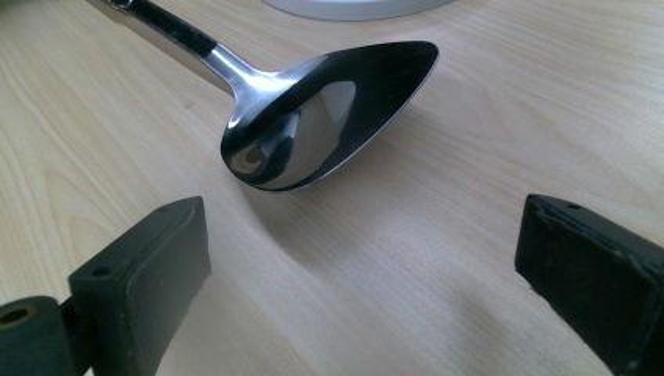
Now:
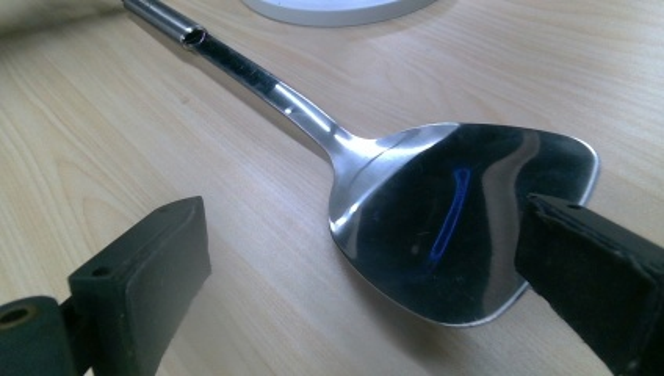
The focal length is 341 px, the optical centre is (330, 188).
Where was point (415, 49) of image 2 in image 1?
[451, 46]
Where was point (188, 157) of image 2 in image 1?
[189, 171]
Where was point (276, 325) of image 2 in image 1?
out of view
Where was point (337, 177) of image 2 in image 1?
moved
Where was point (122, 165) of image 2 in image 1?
[116, 179]
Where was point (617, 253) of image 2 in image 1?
on the gripper
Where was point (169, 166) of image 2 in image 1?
[168, 182]
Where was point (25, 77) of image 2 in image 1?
[19, 77]
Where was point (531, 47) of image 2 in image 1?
[592, 44]
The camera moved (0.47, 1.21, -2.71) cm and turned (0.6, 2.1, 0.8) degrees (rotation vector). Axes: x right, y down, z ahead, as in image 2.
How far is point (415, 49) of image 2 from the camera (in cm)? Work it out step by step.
Same point in image 1: (451, 46)
Lens distortion: small
Corrected for the turn = (451, 46) rotated by (-0.6, -2.1, -0.8) degrees = (435, 50)
Shift in x = 435 - 415 = 20 px
Pixels from centre = 435 - 330 = 105 px
Depth = (focal length * move right - pixels from centre * move ahead) / shift = (341 * 0.47 - 105 * (-2.71)) / 20 = (160.27 - (-284.55)) / 20 = 444.82 / 20 = 22.2 cm
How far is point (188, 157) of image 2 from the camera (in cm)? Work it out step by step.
Same point in image 1: (189, 171)
Lens distortion: small
Corrected for the turn = (189, 171) rotated by (-0.6, -2.1, -0.8) degrees = (174, 176)
Shift in y = 176 - 157 = 19 px
Pixels from centre = 176 - 188 = -12 px
Depth = (focal length * move down - pixels from centre * move ahead) / shift = (341 * 1.21 - (-12) * (-2.71)) / 19 = (412.61 - 32.52) / 19 = 380.09 / 19 = 20.0 cm
